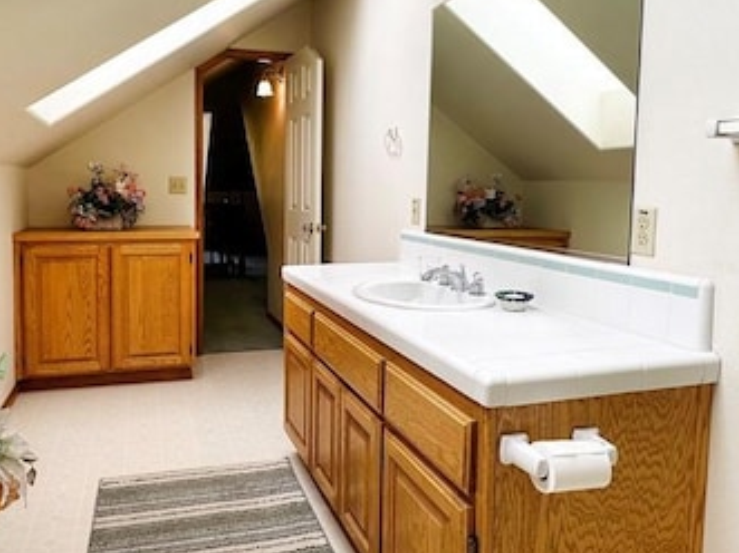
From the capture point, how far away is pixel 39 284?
3.16 metres

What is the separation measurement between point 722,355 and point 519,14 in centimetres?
122

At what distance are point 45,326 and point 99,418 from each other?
65 cm

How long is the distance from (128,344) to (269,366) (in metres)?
0.94

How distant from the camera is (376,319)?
61.9 inches

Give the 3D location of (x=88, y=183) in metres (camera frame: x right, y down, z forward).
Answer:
(-1.76, -0.58, 3.55)

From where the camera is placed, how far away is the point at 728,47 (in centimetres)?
131

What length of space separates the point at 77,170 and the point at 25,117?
1482mm

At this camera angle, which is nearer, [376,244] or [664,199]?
[664,199]

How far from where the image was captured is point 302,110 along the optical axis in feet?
12.6

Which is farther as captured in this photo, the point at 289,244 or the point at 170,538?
the point at 289,244

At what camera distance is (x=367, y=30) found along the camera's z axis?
3.15 m

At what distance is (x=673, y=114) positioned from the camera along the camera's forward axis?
146 centimetres

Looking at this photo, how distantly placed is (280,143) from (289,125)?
63cm

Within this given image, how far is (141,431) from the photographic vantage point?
9.33ft

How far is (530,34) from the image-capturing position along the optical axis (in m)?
1.95

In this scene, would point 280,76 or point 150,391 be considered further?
point 280,76

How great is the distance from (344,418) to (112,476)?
45.7 inches

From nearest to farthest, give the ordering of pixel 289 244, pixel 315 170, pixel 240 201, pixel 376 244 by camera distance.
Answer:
pixel 376 244 < pixel 315 170 < pixel 289 244 < pixel 240 201

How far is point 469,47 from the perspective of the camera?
2251mm

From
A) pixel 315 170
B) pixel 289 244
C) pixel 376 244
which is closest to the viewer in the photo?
pixel 376 244

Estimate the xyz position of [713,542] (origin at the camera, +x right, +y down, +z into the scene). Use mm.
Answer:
(736, 570, 1440)

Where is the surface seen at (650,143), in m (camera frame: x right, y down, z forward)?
(0.68, -0.33, 1.52)
